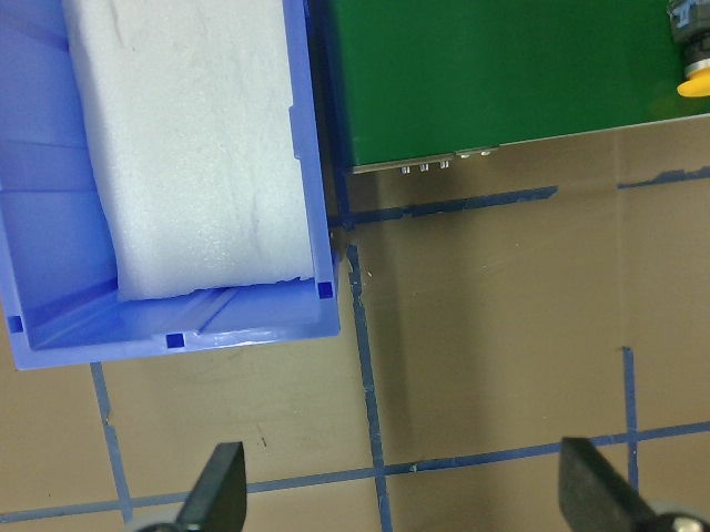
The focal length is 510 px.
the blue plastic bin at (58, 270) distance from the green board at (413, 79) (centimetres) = 28
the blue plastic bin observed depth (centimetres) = 35
